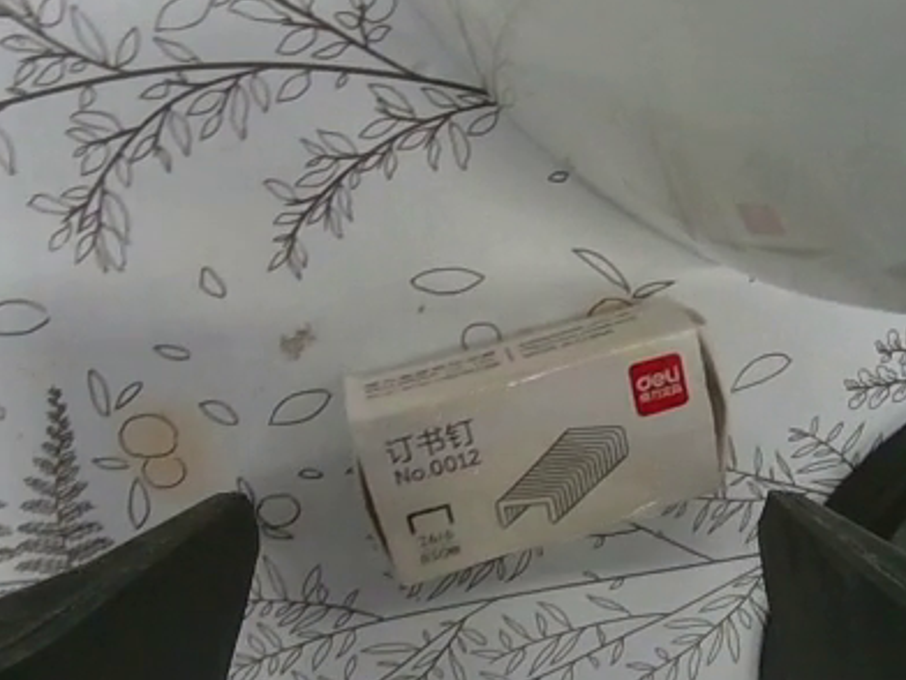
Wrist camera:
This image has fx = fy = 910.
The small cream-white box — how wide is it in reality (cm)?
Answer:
3.4
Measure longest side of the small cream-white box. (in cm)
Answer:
5.8
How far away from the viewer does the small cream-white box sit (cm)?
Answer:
13.9
